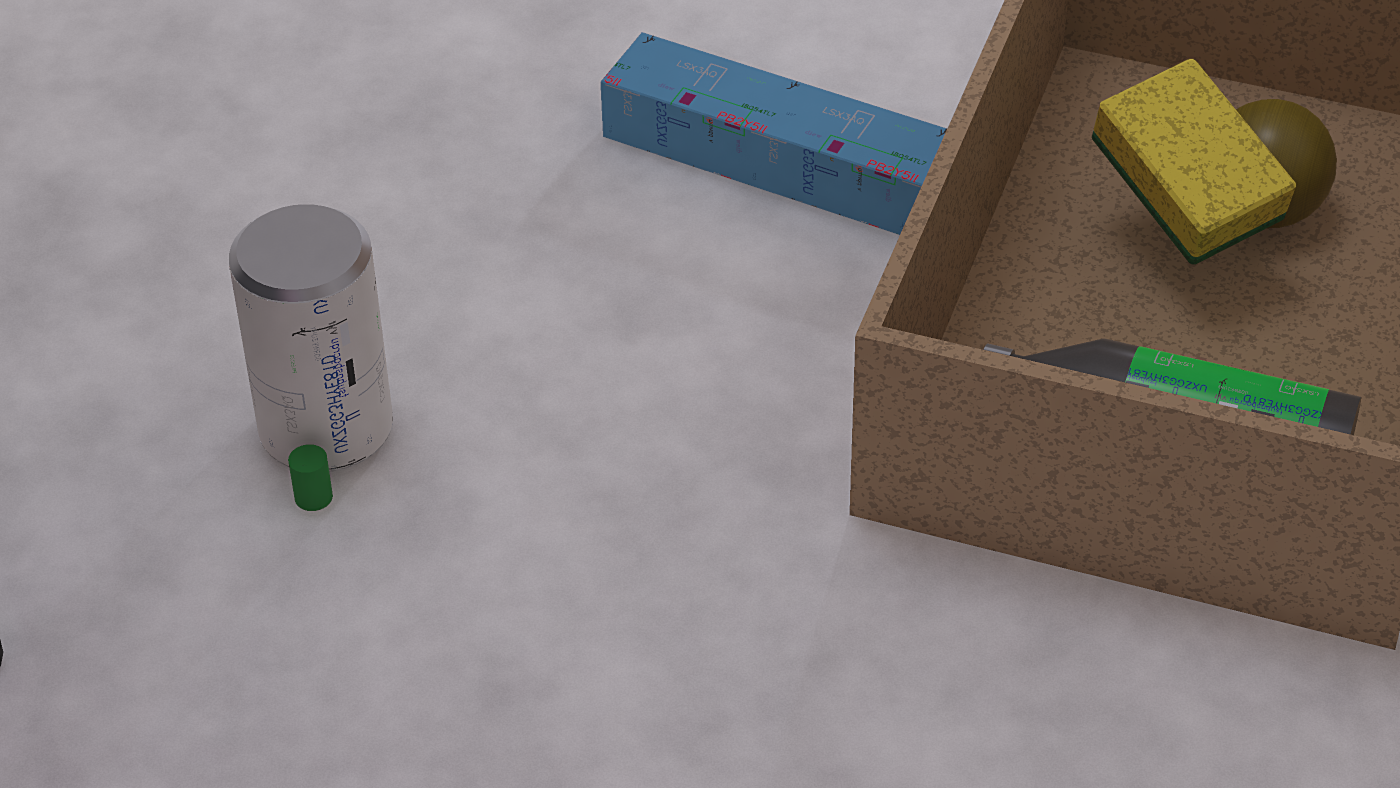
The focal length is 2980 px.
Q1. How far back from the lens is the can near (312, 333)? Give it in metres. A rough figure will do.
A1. 1.4 metres

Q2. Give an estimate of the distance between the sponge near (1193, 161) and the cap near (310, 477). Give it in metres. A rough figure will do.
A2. 0.5 metres

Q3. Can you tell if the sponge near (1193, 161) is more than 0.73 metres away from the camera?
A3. Yes

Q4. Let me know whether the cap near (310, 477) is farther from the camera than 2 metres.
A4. No

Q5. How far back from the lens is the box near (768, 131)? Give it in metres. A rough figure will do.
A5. 1.6 metres

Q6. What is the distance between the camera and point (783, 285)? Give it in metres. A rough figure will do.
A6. 1.5 metres

